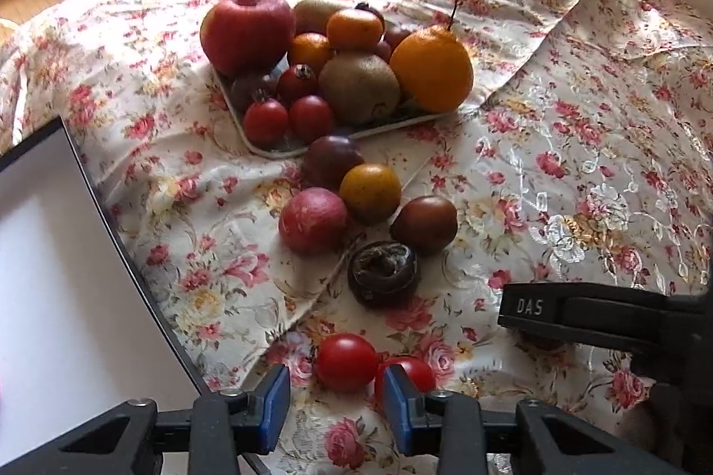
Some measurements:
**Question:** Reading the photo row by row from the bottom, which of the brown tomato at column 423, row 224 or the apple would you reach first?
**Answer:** the brown tomato

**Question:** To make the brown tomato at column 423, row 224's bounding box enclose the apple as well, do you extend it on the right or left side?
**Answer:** left

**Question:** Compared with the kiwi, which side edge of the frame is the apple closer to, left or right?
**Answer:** left

